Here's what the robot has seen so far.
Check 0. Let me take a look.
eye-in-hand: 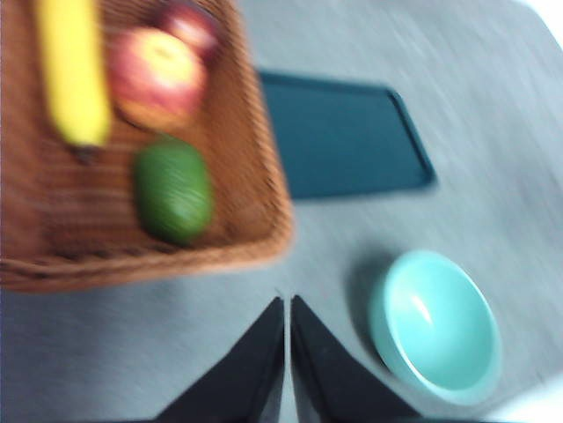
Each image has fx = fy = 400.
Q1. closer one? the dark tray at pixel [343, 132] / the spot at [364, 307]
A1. The spot at [364, 307]

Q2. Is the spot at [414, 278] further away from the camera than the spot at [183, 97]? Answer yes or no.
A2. Yes

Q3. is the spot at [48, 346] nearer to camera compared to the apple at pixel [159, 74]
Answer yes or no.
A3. Yes

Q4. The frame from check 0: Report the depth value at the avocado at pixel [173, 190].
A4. 27.3 cm

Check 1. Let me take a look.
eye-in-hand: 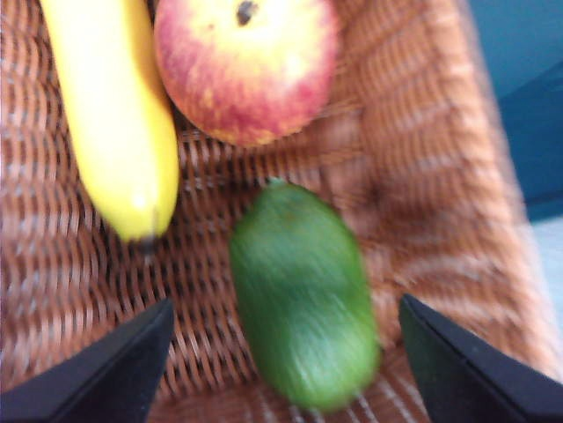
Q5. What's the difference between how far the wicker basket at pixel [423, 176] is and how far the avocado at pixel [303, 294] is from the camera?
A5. 3.1 cm

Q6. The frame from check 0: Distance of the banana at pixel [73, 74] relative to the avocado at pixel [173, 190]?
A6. 11.4 cm

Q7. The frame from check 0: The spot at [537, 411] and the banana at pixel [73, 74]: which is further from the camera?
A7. The spot at [537, 411]

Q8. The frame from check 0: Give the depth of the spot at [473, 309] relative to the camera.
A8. 37.5 cm

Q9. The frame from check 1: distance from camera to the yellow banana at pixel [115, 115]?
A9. 15.2 cm

